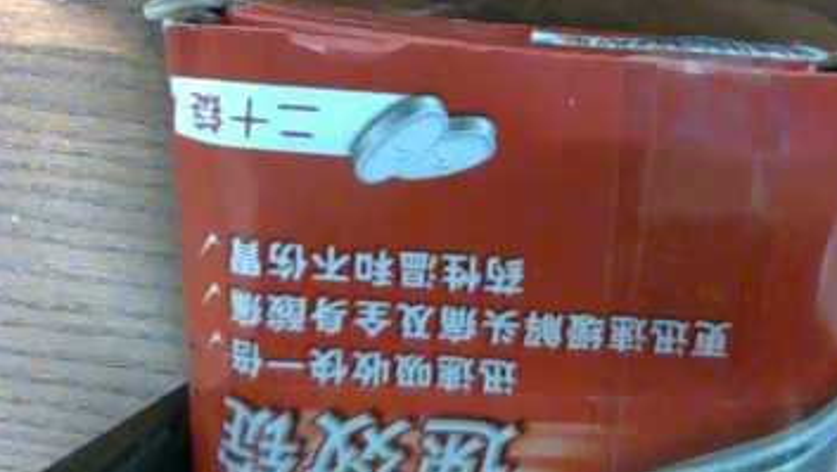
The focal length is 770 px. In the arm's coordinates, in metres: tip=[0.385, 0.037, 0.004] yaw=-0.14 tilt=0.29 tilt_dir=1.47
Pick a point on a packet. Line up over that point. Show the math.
Packet: at (532, 224)
Where the gripper would land: (524, 414)
Error right in the picture ≈ 0.002 m
Error up in the picture ≈ 0.031 m
Picture right, in the arm's axes = (cos(yaw), sin(yaw)) = (cos(-0.14), sin(-0.14)) = (0.990, -0.140)
Picture up, in the arm's axes = (-sin(yaw), cos(yaw)) = (0.140, 0.990)
Move = error right × picture right + error up × picture up = 0.002 × (0.990, -0.140) + 0.031 × (0.140, 0.990) = (0.006, 0.030) m
Goal = tip + move = (0.385, 0.037) + (0.006, 0.030) = (0.391, 0.067) m
Distance to move = √(0.006² + 0.030²) = 0.031 m
Lined up before the move (within 0.02 m)? 0.031 ≥ 0.02, so no
